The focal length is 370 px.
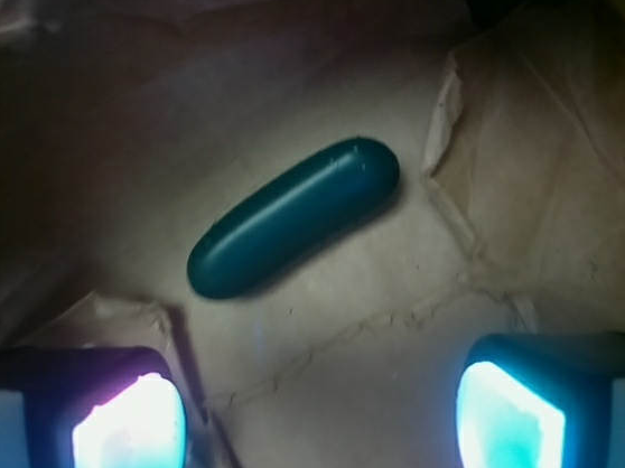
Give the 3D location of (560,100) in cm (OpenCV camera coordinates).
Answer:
(7.8, -4.2, 11.2)

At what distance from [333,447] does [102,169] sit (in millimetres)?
120

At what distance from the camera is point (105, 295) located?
0.431 feet

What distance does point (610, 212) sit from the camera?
111 millimetres

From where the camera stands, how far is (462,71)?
116 millimetres

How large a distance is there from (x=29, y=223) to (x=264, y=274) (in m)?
0.082

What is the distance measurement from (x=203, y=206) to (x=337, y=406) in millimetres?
83

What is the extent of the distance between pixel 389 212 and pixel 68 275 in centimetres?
12.0

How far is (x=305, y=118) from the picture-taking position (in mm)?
127

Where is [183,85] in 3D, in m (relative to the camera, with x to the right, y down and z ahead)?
(-0.041, -0.047, 0.114)

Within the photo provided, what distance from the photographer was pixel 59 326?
0.133 meters

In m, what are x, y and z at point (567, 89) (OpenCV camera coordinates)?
(0.079, -0.045, 0.111)

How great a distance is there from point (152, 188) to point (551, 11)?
139mm

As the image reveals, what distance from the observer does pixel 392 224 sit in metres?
0.122

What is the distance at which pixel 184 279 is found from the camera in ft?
0.433

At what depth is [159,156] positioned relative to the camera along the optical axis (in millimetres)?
124

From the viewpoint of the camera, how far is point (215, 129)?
0.125 m

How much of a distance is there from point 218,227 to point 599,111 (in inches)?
4.83
